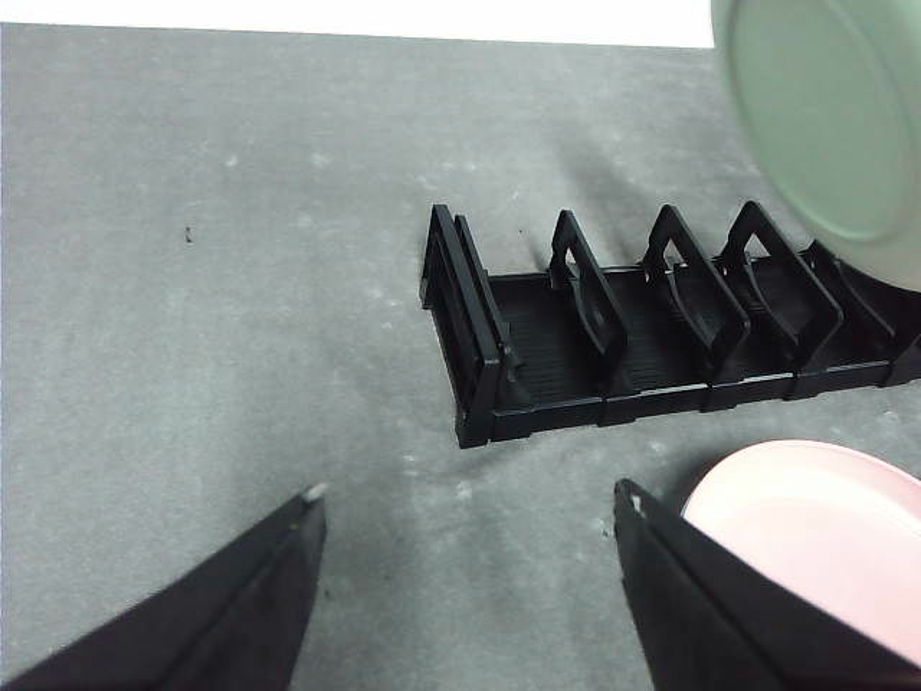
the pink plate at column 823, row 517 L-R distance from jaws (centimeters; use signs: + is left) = -19.8
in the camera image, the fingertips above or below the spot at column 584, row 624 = above
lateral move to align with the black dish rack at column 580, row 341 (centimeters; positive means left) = -6.8
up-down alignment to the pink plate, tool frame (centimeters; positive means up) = -15.0
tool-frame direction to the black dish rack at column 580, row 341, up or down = down
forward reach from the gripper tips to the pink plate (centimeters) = 20.9
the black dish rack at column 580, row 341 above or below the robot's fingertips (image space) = above
